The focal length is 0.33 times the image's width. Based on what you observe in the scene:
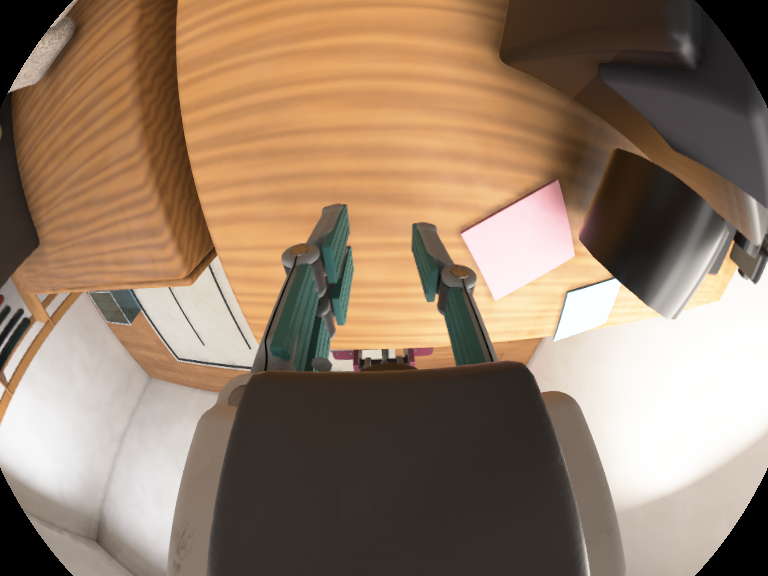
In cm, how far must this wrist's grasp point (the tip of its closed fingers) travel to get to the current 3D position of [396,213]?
5.4

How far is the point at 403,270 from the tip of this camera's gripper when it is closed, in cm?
7.2

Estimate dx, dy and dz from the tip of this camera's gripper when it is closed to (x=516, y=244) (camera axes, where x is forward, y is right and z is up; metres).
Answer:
(0.051, 0.106, 0.017)

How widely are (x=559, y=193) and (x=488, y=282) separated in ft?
0.32

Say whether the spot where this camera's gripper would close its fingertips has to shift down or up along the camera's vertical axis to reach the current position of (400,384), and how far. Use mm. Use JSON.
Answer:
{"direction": "down", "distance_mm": 27}

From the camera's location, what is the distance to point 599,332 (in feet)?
3.98

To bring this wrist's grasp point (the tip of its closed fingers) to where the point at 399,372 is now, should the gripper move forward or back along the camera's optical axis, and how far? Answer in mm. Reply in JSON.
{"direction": "back", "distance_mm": 108}

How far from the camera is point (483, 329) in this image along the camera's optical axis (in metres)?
0.08

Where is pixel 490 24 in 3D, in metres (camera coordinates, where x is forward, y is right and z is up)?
(0.087, 0.066, 0.163)

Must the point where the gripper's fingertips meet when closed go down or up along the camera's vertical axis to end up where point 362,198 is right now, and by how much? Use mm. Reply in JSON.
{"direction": "up", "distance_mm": 43}

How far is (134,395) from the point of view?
6.935ft

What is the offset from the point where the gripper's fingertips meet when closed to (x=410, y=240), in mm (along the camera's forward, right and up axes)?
(54, 21, 17)

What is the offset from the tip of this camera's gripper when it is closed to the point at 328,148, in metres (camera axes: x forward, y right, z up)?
(0.011, -0.034, 0.071)

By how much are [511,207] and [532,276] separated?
0.07 meters

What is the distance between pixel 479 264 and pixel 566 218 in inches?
3.40

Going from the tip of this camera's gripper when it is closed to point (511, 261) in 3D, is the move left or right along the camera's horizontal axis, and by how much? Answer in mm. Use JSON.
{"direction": "right", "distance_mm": 106}

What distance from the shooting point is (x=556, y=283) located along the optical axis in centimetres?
21.2

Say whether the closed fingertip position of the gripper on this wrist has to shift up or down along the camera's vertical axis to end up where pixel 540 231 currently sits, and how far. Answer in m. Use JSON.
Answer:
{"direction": "up", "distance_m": 0.027}

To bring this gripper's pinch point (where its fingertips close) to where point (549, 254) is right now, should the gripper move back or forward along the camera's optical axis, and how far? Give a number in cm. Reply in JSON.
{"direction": "forward", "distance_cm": 5.6}

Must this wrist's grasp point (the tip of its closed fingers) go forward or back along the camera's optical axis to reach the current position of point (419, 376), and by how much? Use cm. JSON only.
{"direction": "back", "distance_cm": 10.9}
